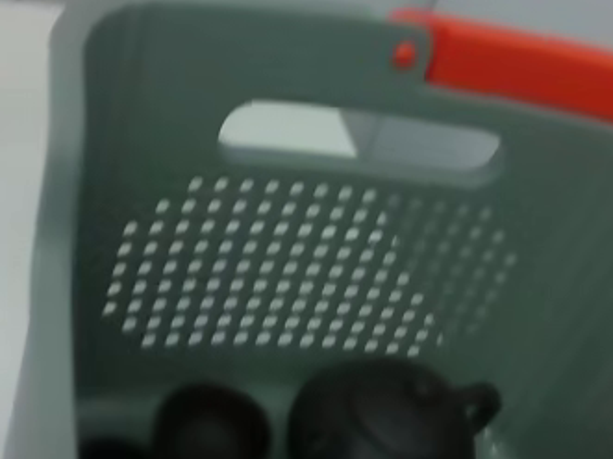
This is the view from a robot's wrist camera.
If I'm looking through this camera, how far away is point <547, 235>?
464 mm
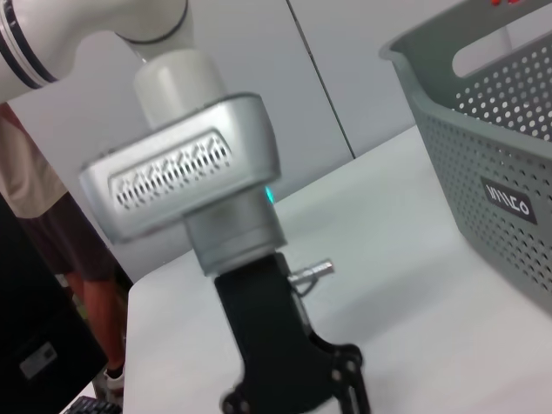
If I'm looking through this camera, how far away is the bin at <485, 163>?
345 mm
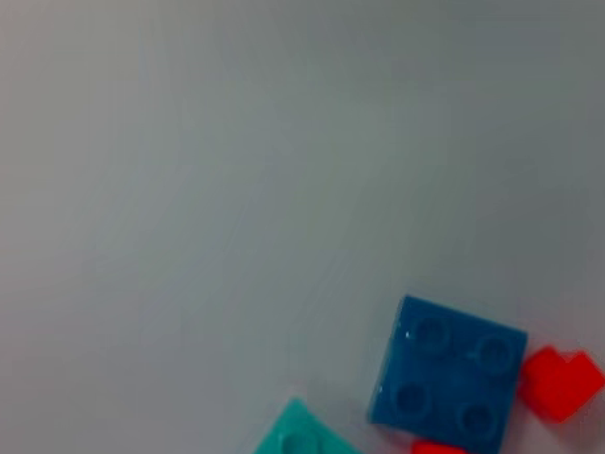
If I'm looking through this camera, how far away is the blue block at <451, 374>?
187 mm
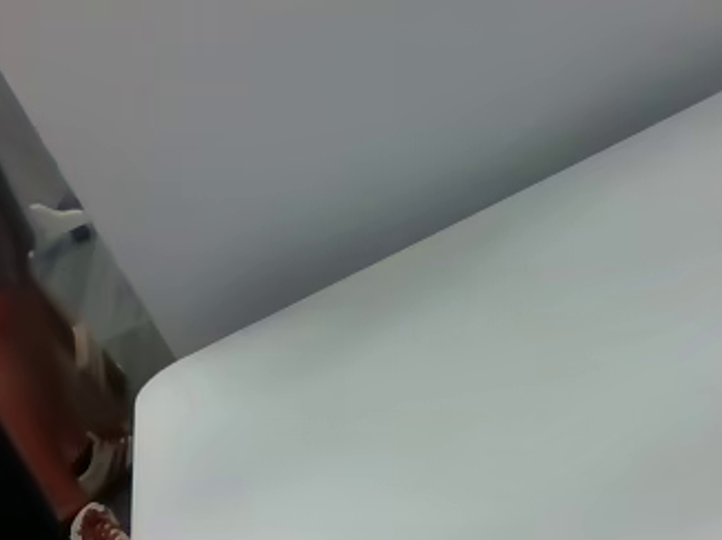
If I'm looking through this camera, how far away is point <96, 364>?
2448 mm
